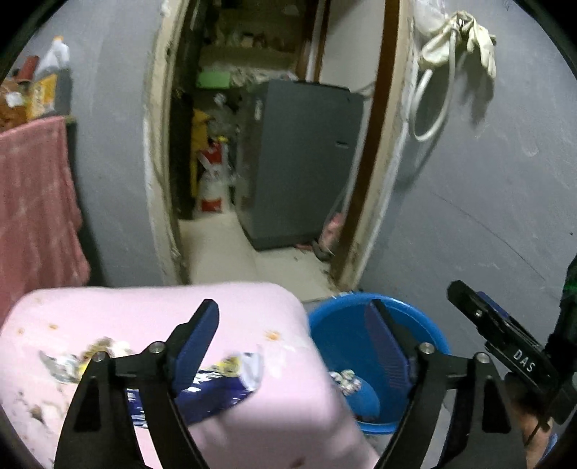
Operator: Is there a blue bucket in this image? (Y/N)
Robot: Y.
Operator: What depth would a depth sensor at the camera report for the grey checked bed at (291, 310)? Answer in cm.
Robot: Not in this picture.
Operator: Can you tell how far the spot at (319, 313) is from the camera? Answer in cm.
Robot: 36.0 centimetres.
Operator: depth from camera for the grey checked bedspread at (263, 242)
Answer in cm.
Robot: Grey checked bedspread not found.
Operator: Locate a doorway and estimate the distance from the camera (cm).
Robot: (274, 180), 95.7 centimetres
